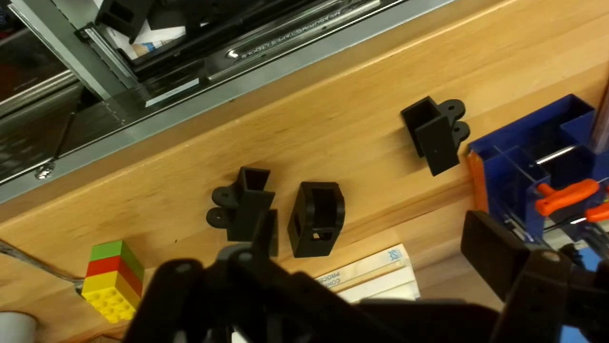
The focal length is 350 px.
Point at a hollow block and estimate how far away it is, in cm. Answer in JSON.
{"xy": [309, 223], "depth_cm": 37.3}
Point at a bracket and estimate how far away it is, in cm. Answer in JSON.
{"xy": [437, 148], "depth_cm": 35.0}
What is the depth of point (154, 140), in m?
0.34
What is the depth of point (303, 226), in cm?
37.6
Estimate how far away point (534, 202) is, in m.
0.40
